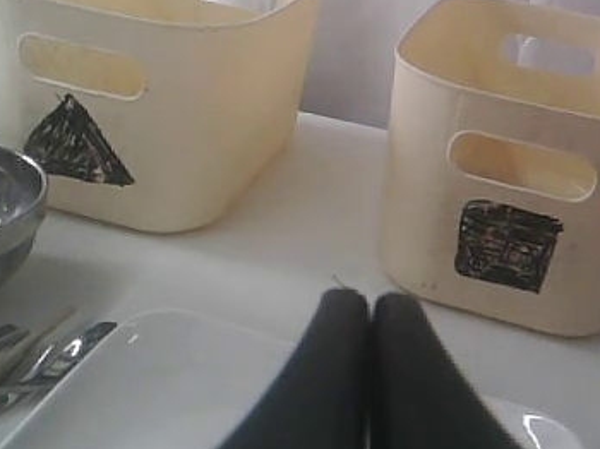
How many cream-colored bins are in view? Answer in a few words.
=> Two bins
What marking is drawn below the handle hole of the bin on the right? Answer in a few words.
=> A scribbled black square
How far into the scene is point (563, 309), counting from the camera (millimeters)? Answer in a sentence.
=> Point (563, 309) appears at a camera distance of 484 millimeters.
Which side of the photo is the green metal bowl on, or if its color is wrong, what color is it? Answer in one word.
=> Silver
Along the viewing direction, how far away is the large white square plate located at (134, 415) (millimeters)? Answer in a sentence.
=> The large white square plate located at (134, 415) has a depth from the camera of 412 millimeters.
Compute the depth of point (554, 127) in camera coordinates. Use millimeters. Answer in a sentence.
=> From the viewpoint of this photo, point (554, 127) is 429 millimeters away.
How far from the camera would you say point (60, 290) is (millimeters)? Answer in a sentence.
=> From the viewpoint of this photo, point (60, 290) is 499 millimeters away.
